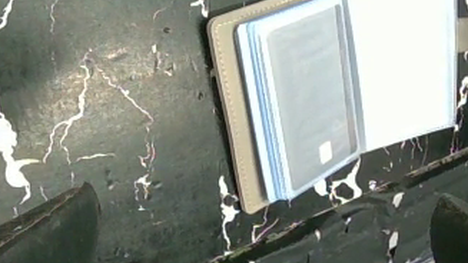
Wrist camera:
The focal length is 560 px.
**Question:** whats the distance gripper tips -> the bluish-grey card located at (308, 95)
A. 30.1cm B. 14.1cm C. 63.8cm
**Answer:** B.

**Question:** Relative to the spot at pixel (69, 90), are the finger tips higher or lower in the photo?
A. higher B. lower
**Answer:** B.

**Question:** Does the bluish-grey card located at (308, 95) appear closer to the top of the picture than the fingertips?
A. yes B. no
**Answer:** A.

